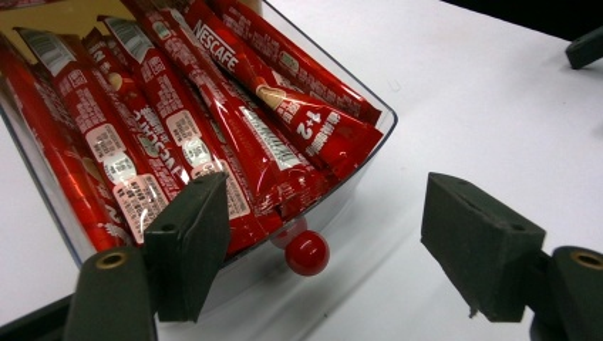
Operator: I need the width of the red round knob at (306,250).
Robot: About 1.8 cm.
